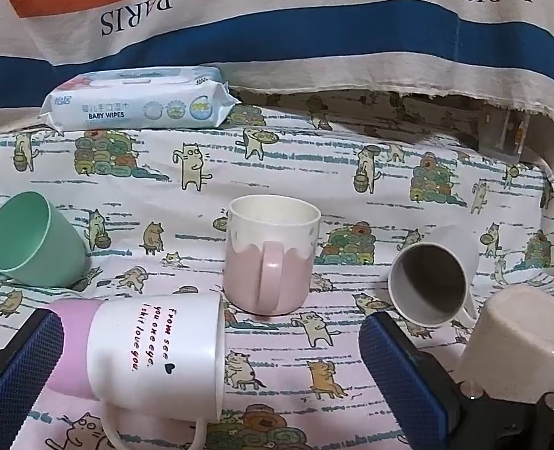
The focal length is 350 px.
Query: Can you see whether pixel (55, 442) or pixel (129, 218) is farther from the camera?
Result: pixel (129, 218)
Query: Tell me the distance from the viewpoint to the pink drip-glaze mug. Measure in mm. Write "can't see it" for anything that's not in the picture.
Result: 272
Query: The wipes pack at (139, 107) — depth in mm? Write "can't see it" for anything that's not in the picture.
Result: 327
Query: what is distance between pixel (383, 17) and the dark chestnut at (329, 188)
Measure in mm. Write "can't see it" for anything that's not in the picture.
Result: can't see it
